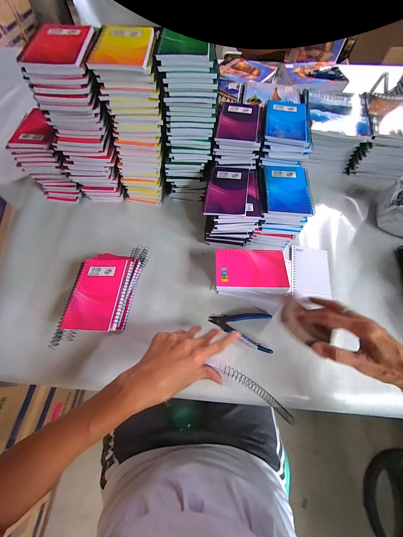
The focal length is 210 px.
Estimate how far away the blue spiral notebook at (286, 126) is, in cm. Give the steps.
Edge pixels: (286, 101), (286, 143)
True size across the line of sight ≈ 8.6 cm
Apparent size = 143 - 101 = 42 px
Depth = focal length · true size / apparent size = 210 · 8.6 / 42 = 43.0 cm
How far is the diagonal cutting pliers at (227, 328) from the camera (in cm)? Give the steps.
Edge pixels: (208, 317), (271, 317)
True size across the line of sight ≈ 12.0 cm
Apparent size = 271 - 208 = 63 px
Depth = focal length · true size / apparent size = 210 · 12.0 / 63 = 40.0 cm
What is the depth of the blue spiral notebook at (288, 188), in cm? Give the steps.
Edge pixels: (289, 167), (289, 215)
True size across the line of sight ≈ 9.8 cm
Apparent size = 215 - 167 = 48 px
Depth = focal length · true size / apparent size = 210 · 9.8 / 48 = 42.9 cm
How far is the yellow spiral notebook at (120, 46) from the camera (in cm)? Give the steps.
Edge pixels: (91, 52), (152, 52)
True size across the line of sight ≈ 9.5 cm
Apparent size = 152 - 91 = 61 px
Depth = focal length · true size / apparent size = 210 · 9.5 / 61 = 32.7 cm
